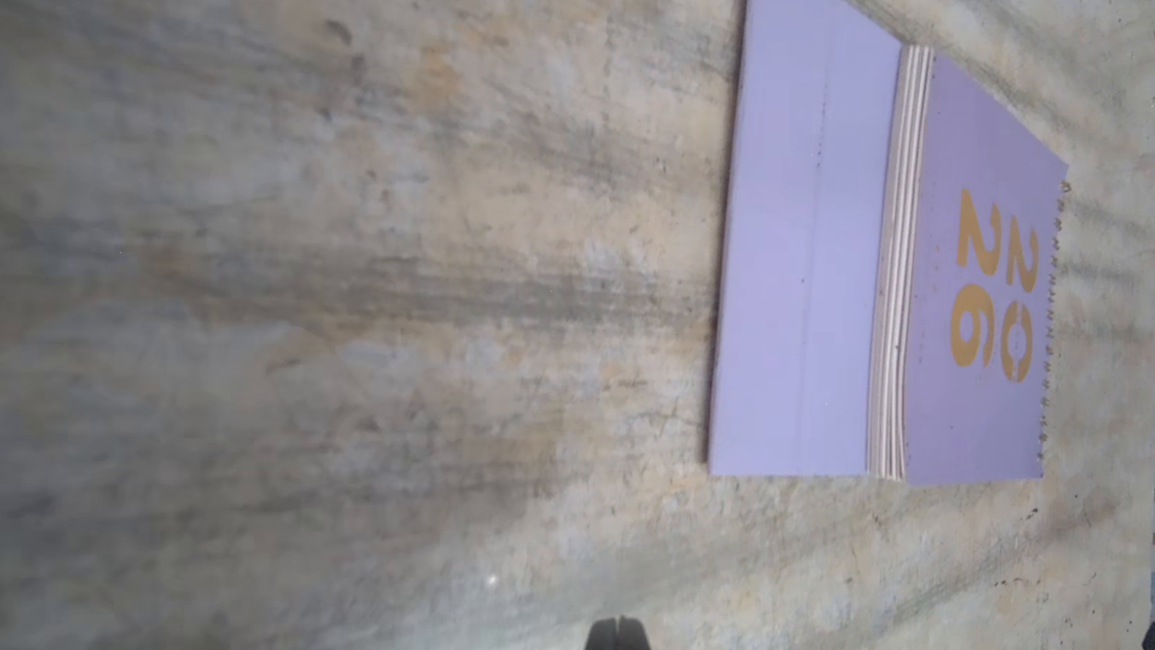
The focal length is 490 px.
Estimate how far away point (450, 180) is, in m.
0.109
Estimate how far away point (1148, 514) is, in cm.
38.5
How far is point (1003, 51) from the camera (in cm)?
24.1
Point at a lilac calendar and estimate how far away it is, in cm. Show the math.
Position in the image: (889, 274)
Endpoints: (873, 475), (909, 44)
Size in the image = sqrt((909 - 873)^2 + (475 - 44)^2) = 433 px
Real size ≈ 15.4 cm
Distance from the camera = focal length * real size / size in the image = 490 * 15.4 / 433 = 17.4 cm
